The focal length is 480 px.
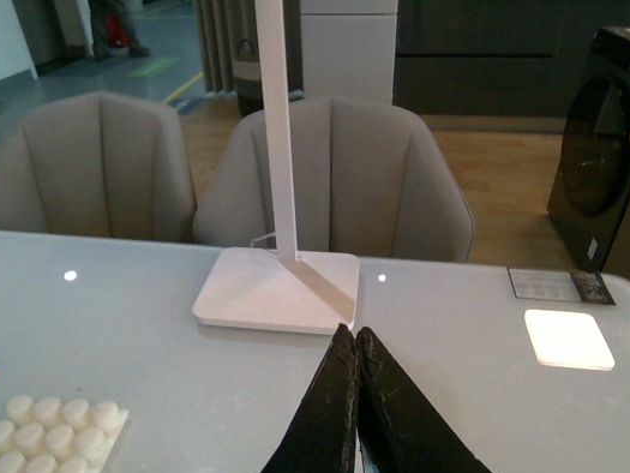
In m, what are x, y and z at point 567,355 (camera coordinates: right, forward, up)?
(0.322, 0.607, -0.153)

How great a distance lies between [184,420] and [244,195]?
46.8 cm

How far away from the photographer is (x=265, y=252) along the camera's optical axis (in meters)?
0.779

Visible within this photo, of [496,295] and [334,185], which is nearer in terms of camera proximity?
[496,295]

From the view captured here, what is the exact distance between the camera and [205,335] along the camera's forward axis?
0.651m

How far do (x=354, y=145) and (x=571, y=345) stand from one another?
0.492 m

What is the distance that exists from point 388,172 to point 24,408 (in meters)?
0.667

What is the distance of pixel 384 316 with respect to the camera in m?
0.680

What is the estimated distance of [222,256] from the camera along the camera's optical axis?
76.9cm

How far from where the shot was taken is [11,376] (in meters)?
0.570

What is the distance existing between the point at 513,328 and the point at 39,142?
38.07 inches

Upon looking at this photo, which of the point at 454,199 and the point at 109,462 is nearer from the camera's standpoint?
the point at 109,462

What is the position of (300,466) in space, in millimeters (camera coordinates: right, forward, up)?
(-2, 63, -31)

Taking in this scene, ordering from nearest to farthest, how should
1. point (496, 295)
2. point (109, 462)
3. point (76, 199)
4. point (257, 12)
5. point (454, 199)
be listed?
point (109, 462), point (257, 12), point (496, 295), point (454, 199), point (76, 199)

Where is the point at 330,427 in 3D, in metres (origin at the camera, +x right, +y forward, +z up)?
(0.002, 0.070, -0.028)

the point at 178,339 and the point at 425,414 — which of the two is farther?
the point at 178,339

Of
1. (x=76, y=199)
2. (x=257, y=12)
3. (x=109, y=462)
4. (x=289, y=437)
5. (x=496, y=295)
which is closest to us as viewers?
(x=289, y=437)

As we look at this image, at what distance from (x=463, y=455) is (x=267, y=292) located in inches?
24.93

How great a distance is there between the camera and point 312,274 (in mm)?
726

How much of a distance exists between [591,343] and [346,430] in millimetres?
669

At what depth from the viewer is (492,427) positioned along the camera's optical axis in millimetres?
523

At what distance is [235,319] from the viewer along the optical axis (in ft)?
2.114

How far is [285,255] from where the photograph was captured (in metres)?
0.740
